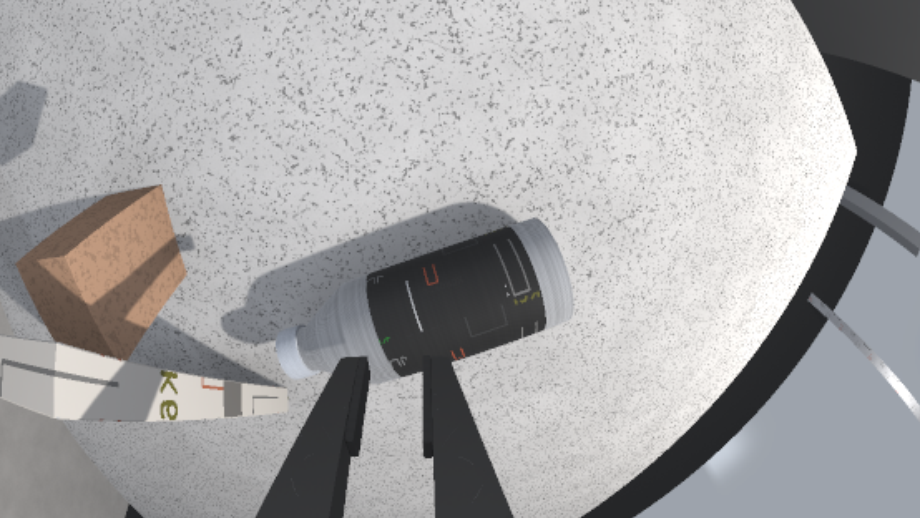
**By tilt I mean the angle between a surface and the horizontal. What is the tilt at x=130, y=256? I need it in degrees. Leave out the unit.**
90

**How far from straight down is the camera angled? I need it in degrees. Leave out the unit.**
32

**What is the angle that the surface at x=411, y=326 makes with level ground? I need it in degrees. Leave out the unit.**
31

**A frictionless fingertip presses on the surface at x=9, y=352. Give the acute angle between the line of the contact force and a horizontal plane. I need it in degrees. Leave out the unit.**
38

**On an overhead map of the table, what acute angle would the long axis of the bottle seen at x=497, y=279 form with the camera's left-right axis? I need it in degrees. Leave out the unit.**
15

